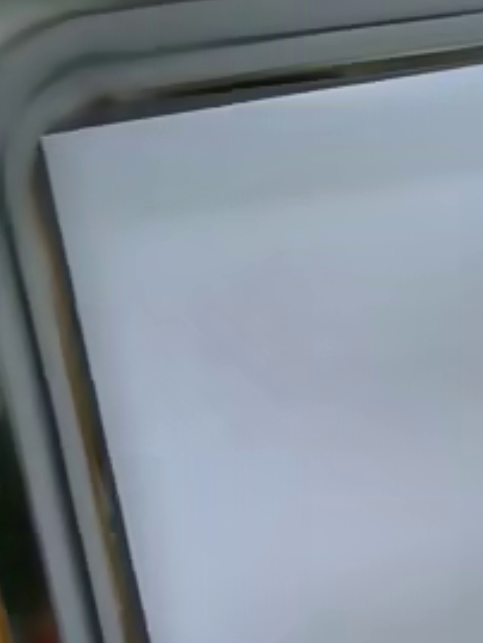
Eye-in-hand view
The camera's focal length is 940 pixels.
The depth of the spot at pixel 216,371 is 8.0 inches.
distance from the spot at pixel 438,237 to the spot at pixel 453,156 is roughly 0.7 inches
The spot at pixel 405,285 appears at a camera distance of 8.2 inches.
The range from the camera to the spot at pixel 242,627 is 8.2 inches.
